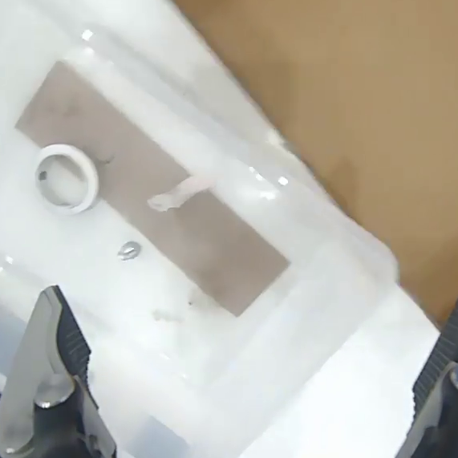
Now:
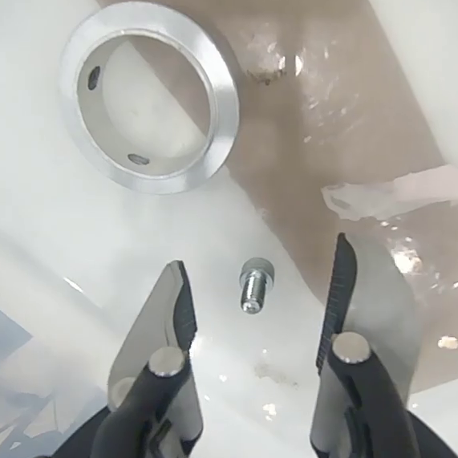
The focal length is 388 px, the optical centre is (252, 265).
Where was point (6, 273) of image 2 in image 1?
[14, 283]
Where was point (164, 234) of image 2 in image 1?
[85, 241]
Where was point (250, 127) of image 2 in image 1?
[105, 180]
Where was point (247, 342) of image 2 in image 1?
[142, 296]
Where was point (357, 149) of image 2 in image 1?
[153, 179]
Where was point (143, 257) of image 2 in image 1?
[79, 256]
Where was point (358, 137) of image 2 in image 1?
[151, 174]
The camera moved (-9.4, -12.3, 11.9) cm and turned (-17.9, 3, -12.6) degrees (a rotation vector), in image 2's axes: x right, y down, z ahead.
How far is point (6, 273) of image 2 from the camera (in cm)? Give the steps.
In image 1: (14, 283)
Lens distortion: too large to triangulate
Depth by eye ≈ 15.5 cm
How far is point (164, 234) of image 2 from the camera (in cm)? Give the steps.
In image 1: (85, 241)
Lens distortion: small
Without the rotation = (85, 241) rotated by (17.9, -3, 12.6) degrees = (69, 67)
Parallax in y = 67 - 234 = -167 px
Pixels from centre = 67 - 265 = -198 px
Depth = (focal length × move down - pixels from centre × move ahead) / parallax = (388 × (-12.3) - (-198) × 11.9) / (-167) = (-4772.4 - (-2356.2)) / (-167) = -2416.2 / (-167) = 14.5 cm
